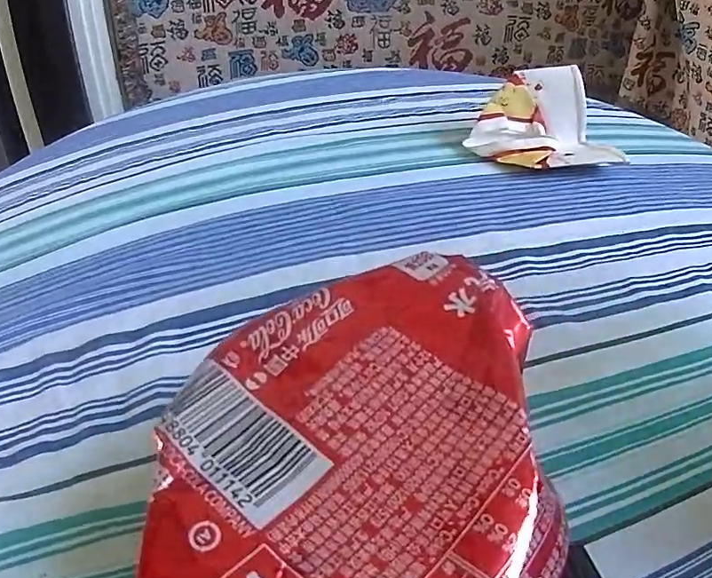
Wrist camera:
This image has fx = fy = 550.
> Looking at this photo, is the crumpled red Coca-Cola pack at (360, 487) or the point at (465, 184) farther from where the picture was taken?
the point at (465, 184)
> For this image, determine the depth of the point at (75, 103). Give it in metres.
0.753 meters
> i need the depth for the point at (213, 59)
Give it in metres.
0.830 meters
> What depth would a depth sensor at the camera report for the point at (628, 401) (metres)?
0.154 meters
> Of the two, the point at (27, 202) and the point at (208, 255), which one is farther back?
the point at (27, 202)
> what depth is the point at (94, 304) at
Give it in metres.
0.202 meters
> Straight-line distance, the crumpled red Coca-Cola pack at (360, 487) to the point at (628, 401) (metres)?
0.107 meters
